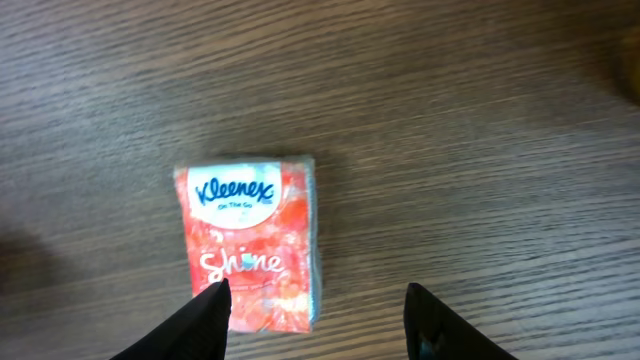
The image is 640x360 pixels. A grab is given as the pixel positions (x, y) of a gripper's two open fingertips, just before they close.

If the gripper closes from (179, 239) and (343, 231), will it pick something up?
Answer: Yes

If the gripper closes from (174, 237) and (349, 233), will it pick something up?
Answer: Yes

